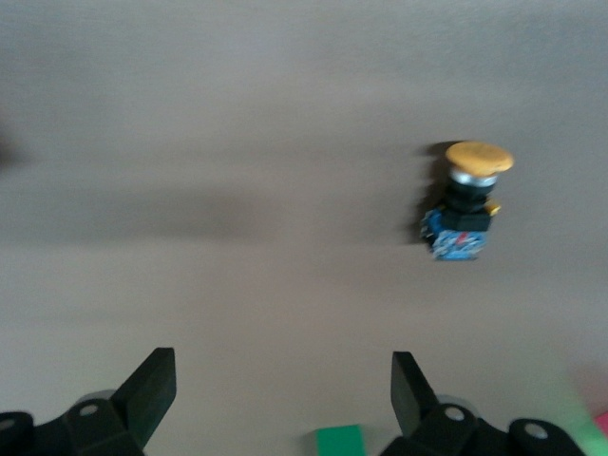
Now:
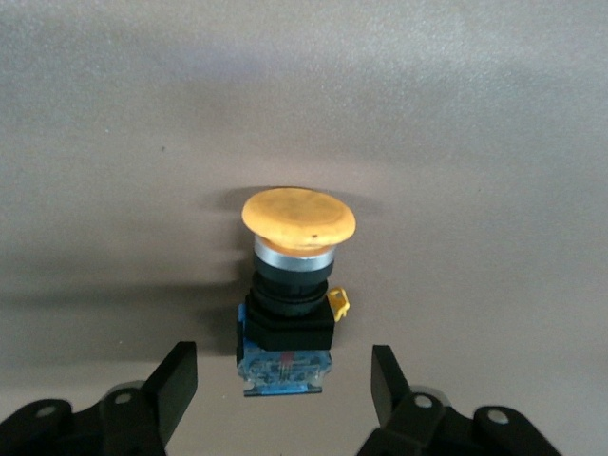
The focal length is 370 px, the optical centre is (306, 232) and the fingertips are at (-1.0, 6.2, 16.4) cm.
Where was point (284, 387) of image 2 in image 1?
[457, 254]
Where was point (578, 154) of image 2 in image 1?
out of view
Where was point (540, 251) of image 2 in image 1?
out of view
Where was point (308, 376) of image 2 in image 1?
[472, 248]
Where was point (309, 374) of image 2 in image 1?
[472, 247]
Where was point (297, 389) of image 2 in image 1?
[464, 256]
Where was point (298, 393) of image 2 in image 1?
[464, 259]
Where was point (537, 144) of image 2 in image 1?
out of view
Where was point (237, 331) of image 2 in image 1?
[426, 227]
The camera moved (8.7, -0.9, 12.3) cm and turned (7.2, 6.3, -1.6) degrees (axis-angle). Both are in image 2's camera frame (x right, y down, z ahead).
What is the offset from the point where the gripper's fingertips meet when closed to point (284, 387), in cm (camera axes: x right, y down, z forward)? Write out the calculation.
In image 1: (457, 254)
Lens distortion: small
With the camera's turn undone = (457, 254) rotated by (-7.2, -6.3, 1.6) degrees = (412, 303)
Parallax in x = 412 − 284 = 128 px
Pixels from centre = 412 − 306 = 106 px
Depth = (focal length × move right − pixels from centre × move ahead) ÷ parallax = (370 × 8.7 − 106 × 12.3) ÷ 128 = (3219 − 1303.8) ÷ 128 = 1915.2 ÷ 128 = 15.0 cm
Right of the camera = (x − centre x) × depth ÷ focal length = (284 − 306) × 15.0 ÷ 370 = -0.9 cm
Down from the camera = (y − centre y) × depth ÷ focal length = (387 − 232) × 15.0 ÷ 370 = 6.3 cm
From the fingertips = (right, down, depth) − fingertips = (-0.9, 6.3, 15.0) − (-1.0, 6.2, 16.4) = (0.1, 0.1, -1.4) cm
Between the fingers? yes
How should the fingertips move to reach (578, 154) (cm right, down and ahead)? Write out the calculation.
In image 1: out of view, so can't triangulate
Estimated depth ≈ 15.6 cm
Right of the camera = (x − centre x) × depth ÷ focal length = (578 − 306) × 15.6 ÷ 370 = 11.5 cm
Down from the camera = (y − centre y) × depth ÷ focal length = (154 − 232) × 15.6 ÷ 370 = -3.3 cm
From the fingertips = (right, down, depth) − fingertips = (11.5, -3.3, 15.6) − (-1.0, 6.2, 16.4) = (12.5, -9.5, -0.8) cm
Between the fingers? no
